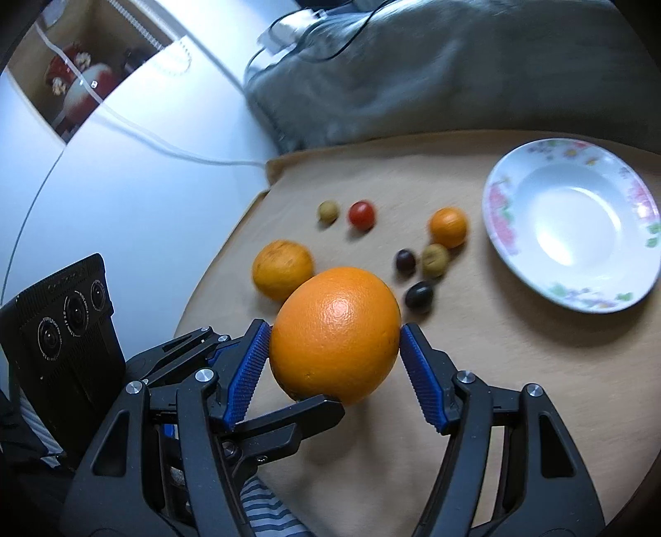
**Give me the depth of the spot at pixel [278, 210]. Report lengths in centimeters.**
Its depth is about 42.3 cm.

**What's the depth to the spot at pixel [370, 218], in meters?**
The camera is 0.274 m from the spot at pixel [370, 218].

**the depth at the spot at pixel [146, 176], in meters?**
Roughly 0.325 m from the viewpoint.

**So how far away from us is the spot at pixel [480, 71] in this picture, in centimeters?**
The camera is 16.7 cm from the spot at pixel [480, 71].

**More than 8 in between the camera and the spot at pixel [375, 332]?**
no

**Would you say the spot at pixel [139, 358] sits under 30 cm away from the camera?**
yes

